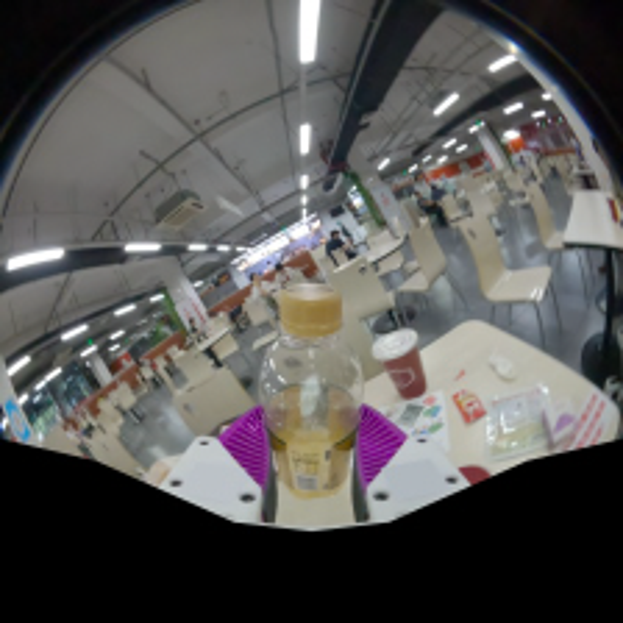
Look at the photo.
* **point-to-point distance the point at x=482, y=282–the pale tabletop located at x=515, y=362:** 98.3 centimeters
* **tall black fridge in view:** no
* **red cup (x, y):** x=399, y=360
